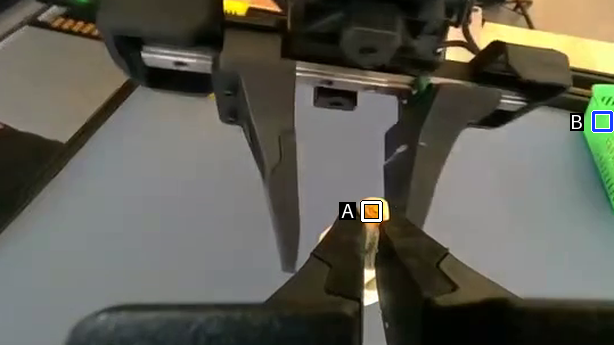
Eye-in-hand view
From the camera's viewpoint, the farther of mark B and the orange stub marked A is mark B.
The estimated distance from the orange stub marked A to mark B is 0.451 m.
